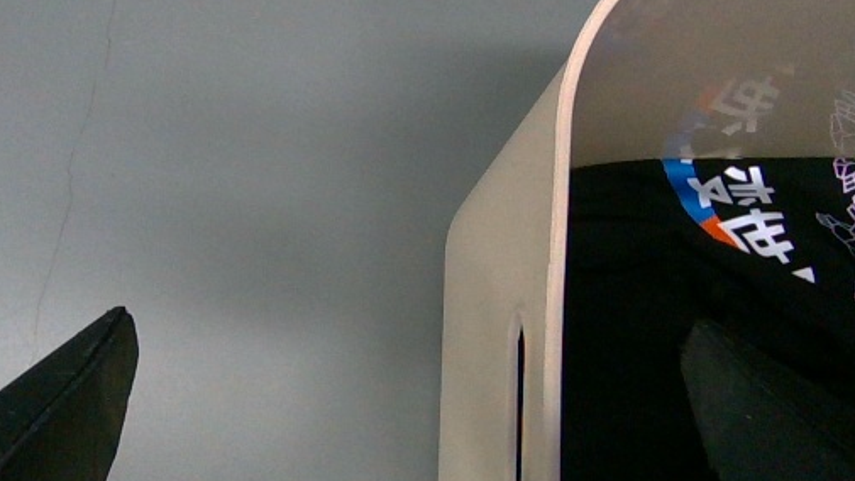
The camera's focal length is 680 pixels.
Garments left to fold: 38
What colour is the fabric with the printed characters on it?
Black
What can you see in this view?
A black printed cloth, a pale curved panel with a slot in it, a plain grey surface and two dark gripper fingers.
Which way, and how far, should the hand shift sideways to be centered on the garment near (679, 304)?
148 mm to the right.
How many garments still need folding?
38 garments
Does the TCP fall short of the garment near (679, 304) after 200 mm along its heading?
No.
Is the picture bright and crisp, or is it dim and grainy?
It is fairly dim and slightly grainy, with soft shadows on the grey surface.
